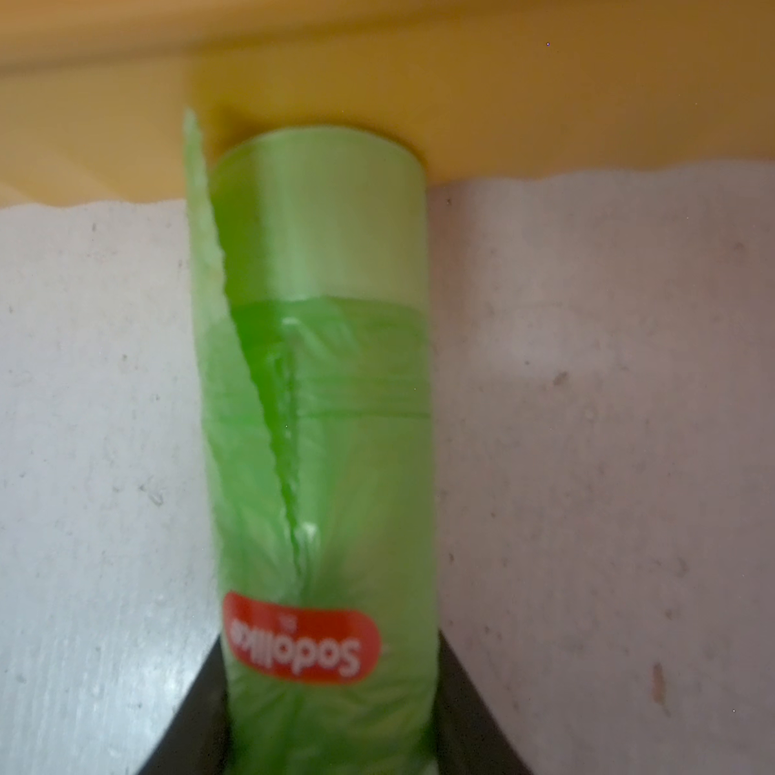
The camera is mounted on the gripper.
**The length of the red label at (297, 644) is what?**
2.5cm.

